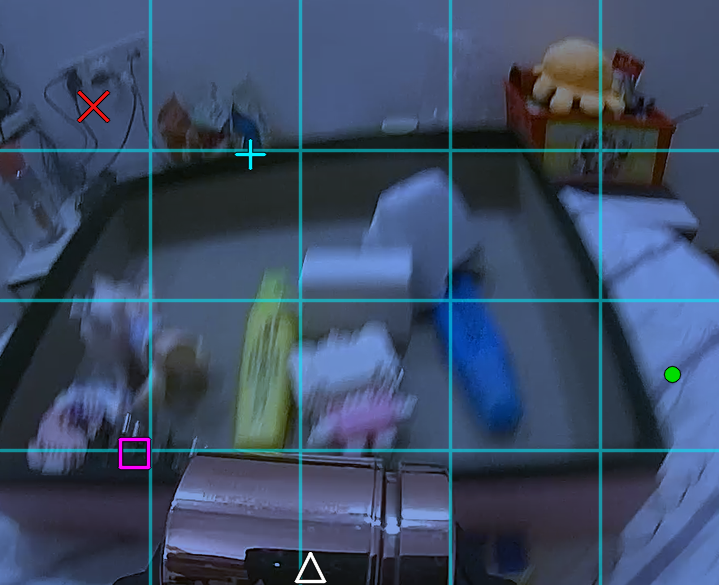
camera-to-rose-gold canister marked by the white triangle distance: 7.3 cm
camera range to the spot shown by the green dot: 21.6 cm
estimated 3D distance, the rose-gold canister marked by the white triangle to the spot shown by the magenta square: 15.5 cm
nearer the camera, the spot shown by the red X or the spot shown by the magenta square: the spot shown by the magenta square
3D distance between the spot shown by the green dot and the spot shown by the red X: 128.4 cm
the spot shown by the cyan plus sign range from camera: 32.4 cm
